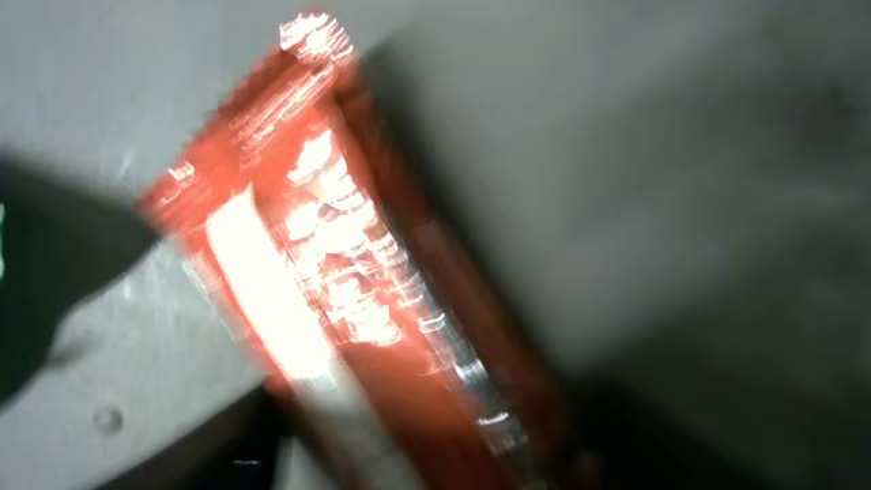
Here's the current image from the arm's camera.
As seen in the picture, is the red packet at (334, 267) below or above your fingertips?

Above.

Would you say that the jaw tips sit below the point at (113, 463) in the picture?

No.

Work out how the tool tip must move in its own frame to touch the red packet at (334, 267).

Left 16mm, up 38mm and back 9mm.

